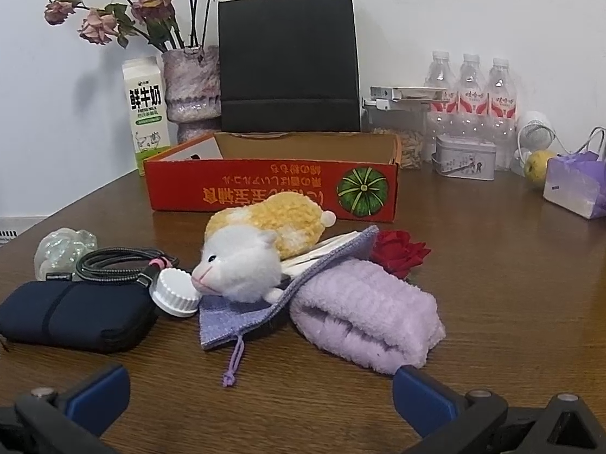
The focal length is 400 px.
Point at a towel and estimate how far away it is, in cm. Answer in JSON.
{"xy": [368, 313], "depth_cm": 23.2}
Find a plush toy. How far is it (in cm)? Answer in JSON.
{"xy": [256, 248], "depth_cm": 27.2}
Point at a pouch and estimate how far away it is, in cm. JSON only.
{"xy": [75, 316], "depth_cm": 26.7}
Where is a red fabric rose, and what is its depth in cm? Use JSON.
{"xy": [400, 251], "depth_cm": 31.4}
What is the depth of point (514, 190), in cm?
55.6
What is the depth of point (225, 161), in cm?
47.1
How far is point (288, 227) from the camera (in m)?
0.32
